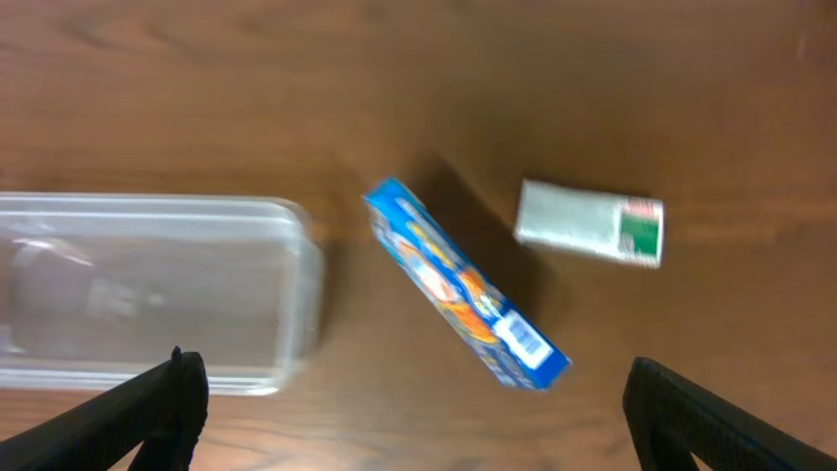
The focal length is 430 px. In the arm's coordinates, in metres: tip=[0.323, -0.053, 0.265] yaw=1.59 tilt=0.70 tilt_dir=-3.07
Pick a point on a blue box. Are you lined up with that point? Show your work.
Blue box: pixel (521, 357)
Where the gripper would land if it went straight down: (428, 362)
Error right in the picture: about 0.058 m
Error up in the picture: about 0.006 m
Picture right, in the arm's axes = (cos(yaw), sin(yaw)) = (cos(1.59), sin(1.59)) = (-0.019, 1.000)
Picture up, in the arm's axes = (-sin(yaw), cos(yaw)) = (-1.000, -0.019)
Move = error right * picture right + error up * picture up = 0.058 * (-0.019, 1.000) + 0.006 * (-1.000, -0.019) = (-0.007, 0.058) m
Goal = tip + move = (0.323, -0.053) + (-0.007, 0.058) = (0.316, 0.005) m
Distance to move = sqrt((-0.007)^2 + 0.058^2) = 0.058 m
Lined up (within 0.02 m)? 0.058 >= 0.02, so no
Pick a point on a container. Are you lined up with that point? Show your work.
Container: pixel (140, 274)
Where the gripper would land if it went straight down: (428, 362)
Error right in the picture: about -0.269 m
Error up in the picture: about 0.075 m
Picture right, in the arm's axes = (cos(yaw), sin(yaw)) = (cos(1.59), sin(1.59)) = (-0.019, 1.000)
Picture up, in the arm's axes = (-sin(yaw), cos(yaw)) = (-1.000, -0.019)
Move = error right * picture right + error up * picture up = -0.269 * (-0.019, 1.000) + 0.075 * (-1.000, -0.019) = (-0.070, -0.270) m
Goal = tip + move = (0.323, -0.053) + (-0.070, -0.270) = (0.253, -0.323) m
Distance to move = sqrt((-0.070)^2 + (-0.270)^2) = 0.279 m
Lined up (within 0.02 m)? 0.279 >= 0.02, so no
